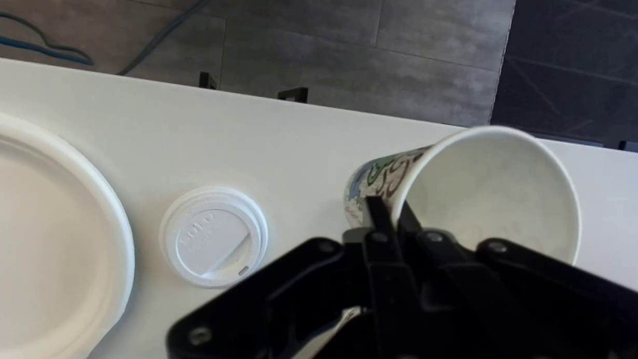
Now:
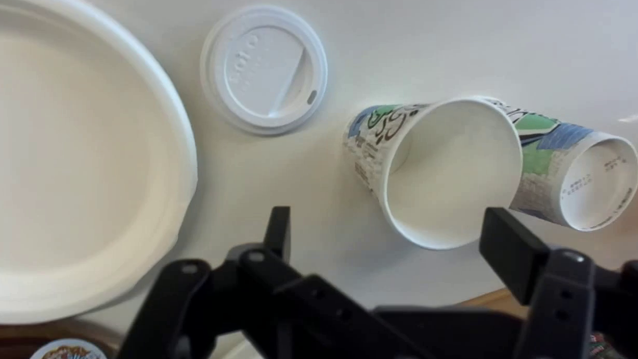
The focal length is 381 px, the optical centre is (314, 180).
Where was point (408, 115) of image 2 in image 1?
moved
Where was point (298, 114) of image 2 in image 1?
[228, 280]
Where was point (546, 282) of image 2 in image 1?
on the gripper
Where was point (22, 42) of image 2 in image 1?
[24, 172]
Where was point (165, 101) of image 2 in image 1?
[119, 247]
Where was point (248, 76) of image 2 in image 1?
[195, 242]
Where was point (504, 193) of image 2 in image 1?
out of view
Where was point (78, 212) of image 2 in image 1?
[13, 309]
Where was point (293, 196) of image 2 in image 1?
hidden
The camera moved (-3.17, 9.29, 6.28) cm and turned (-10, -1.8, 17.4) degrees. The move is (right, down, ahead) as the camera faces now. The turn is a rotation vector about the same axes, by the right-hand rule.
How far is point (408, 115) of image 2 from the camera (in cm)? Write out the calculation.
Match in image 1: it moved, so can't triangulate
Estimated depth ≈ 21.0 cm
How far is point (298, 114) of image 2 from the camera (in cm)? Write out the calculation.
Match in image 1: (228, 280)
Lens distortion: small
Corrected for the turn = (228, 280) rotated by (10, 1.8, -17.4) degrees = (266, 230)
Disparity in y = 230 - 114 = 116 px
Pixels from centre = 230 - 180 = 50 px
Depth = (focal length · move down - pixels from centre · move ahead) / disparity = (381 · 9.29 - 50 · 6.28) / 116 = (3539.49 - 314) / 116 = 3225.49 / 116 = 27.8 cm
